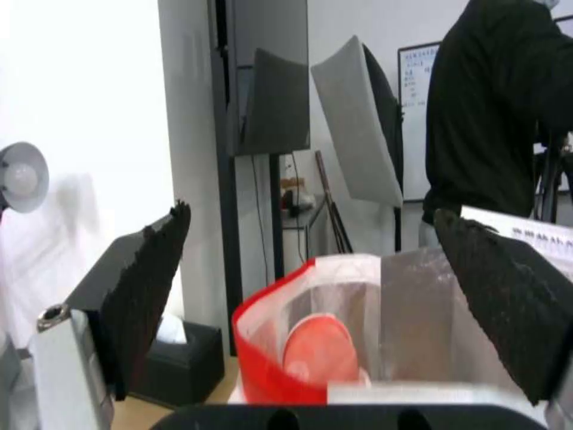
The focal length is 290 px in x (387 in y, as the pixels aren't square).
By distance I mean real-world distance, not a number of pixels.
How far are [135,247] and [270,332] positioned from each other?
263 mm

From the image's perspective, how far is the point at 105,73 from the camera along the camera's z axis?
778mm

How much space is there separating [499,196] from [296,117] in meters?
0.75

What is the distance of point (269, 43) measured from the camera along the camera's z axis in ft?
2.90

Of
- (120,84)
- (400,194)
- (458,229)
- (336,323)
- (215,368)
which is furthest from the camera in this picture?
(400,194)

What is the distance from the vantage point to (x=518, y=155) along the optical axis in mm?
905

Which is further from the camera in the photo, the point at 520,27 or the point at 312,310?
the point at 520,27

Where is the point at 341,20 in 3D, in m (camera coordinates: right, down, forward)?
(0.486, -1.240, 2.522)

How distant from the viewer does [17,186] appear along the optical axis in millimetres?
671

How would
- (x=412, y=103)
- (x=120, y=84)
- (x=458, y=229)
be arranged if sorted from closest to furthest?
(x=458, y=229) < (x=120, y=84) < (x=412, y=103)

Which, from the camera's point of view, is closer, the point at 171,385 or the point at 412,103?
the point at 171,385

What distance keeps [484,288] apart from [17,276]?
129.4 centimetres

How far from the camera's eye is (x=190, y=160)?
83.0 cm

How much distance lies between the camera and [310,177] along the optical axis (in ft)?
9.23

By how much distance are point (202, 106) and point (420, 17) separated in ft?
7.16

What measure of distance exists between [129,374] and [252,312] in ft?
0.78

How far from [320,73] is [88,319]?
175.2 centimetres

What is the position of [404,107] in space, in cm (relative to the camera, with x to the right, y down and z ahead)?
(95.0, -61.9, 230.2)

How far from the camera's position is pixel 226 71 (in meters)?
0.82

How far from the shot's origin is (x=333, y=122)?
1803 millimetres

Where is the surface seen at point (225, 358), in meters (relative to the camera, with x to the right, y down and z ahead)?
(-0.156, 0.288, 0.757)

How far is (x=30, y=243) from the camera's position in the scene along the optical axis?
0.93 metres
